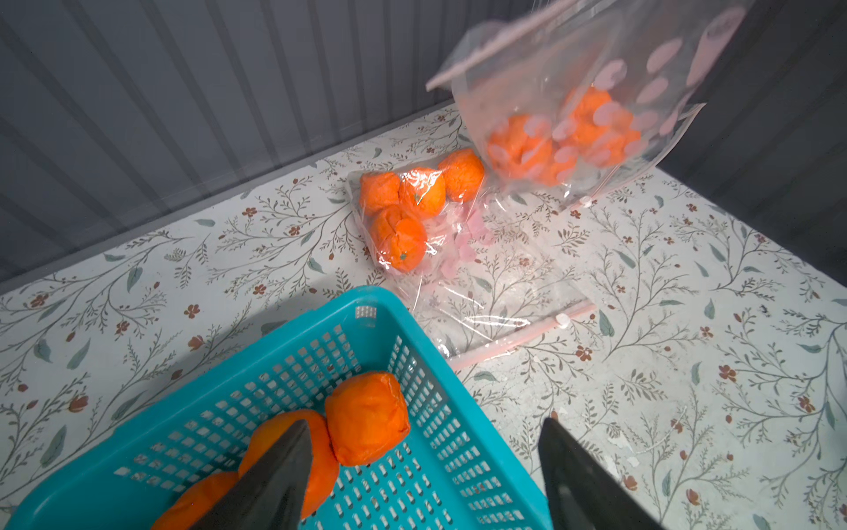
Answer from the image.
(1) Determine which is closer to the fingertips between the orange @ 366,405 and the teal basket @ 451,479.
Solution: the orange
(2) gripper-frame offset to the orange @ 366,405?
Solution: left: 4.6 cm, then down: 11.4 cm, then forward: 10.3 cm
